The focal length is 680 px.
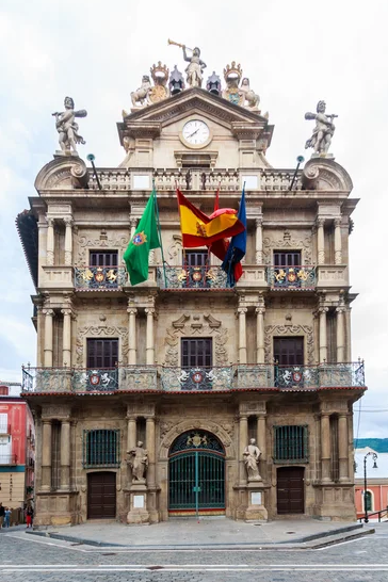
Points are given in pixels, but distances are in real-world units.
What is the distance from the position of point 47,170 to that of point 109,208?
117 inches

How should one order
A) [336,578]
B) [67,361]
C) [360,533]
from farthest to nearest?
[67,361], [360,533], [336,578]

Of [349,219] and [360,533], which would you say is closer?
[360,533]

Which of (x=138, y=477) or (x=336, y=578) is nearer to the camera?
(x=336, y=578)

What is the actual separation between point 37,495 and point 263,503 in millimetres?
8532

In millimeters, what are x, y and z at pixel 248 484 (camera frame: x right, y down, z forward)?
(2060, 7260, 25613)

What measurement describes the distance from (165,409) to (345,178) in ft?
39.9

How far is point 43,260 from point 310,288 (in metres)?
11.0

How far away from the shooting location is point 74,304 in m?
28.1

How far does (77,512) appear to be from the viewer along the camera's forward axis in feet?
86.2

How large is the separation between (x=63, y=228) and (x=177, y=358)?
7195 mm

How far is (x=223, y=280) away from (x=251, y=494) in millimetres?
8441

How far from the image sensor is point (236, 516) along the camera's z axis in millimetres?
26049

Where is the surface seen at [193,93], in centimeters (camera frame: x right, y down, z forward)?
(-2, -864, 2994)

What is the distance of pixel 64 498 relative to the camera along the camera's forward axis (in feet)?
84.4

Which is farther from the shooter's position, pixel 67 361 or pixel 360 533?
pixel 67 361

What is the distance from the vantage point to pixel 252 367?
26765 mm

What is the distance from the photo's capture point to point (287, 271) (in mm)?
28365

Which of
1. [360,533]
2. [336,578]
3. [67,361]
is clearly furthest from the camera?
[67,361]

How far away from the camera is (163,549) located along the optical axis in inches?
768

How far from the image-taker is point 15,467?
42219 mm

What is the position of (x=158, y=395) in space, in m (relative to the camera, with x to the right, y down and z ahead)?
(-1.38, 4.06, 26.39)

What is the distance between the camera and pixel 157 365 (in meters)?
27.0
